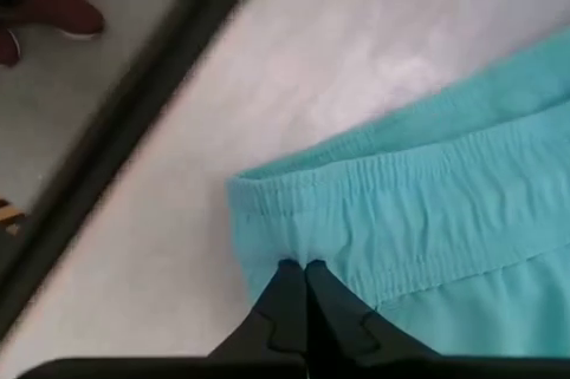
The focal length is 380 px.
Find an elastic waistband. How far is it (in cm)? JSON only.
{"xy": [486, 196], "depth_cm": 13.5}
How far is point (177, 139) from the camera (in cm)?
12.9
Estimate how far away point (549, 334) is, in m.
0.137
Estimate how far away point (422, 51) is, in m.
0.134
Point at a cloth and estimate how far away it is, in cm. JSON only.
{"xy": [462, 206], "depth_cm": 13.5}
